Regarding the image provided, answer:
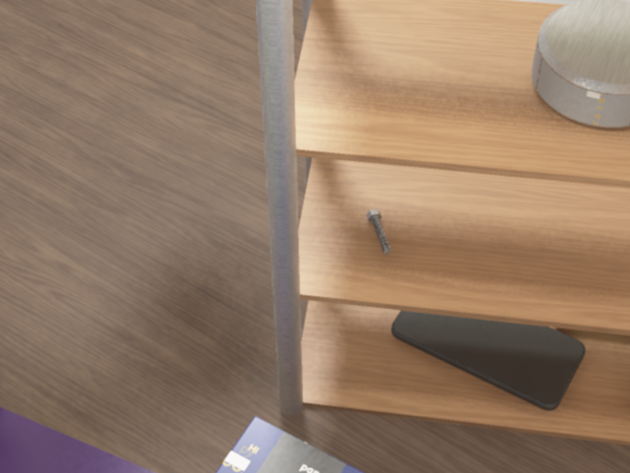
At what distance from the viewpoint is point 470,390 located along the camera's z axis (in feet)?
2.85

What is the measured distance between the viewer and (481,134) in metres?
0.65

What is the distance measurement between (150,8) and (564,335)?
580 mm

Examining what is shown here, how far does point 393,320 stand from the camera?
912 mm

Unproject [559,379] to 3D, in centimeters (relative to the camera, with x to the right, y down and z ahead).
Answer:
(19.3, 11.3, 86.6)

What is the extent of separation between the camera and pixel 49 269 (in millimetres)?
955

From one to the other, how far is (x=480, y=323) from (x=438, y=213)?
0.472 feet

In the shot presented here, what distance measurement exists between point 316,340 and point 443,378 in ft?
0.35

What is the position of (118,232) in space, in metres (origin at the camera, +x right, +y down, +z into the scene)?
(-0.177, -0.003, 0.981)

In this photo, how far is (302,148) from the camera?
2.095 feet

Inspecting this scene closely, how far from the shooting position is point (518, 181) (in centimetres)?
81.5

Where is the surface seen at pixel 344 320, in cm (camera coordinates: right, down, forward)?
(2.4, 7.1, 91.2)

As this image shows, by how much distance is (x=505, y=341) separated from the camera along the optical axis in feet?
2.92

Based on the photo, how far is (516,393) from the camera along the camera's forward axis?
0.86 metres

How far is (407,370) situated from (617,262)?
0.20m

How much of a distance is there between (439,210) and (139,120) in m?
0.39

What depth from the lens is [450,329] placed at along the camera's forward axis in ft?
2.94

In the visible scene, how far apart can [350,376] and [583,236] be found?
0.22 metres
